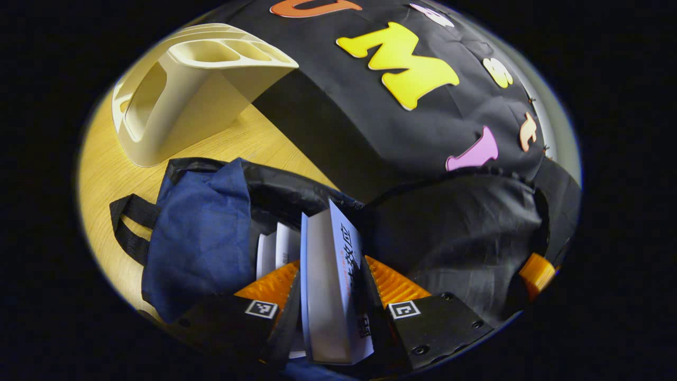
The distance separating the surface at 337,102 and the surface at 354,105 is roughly 4.5 cm.
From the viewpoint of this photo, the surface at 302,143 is 46.0 cm away.
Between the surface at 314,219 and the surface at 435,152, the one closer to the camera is the surface at 314,219.
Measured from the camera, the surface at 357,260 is 12.6 cm away.
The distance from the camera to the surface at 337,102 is 39.0 cm.
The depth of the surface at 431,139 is 44.0 cm.
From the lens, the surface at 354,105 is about 39.6 cm away.
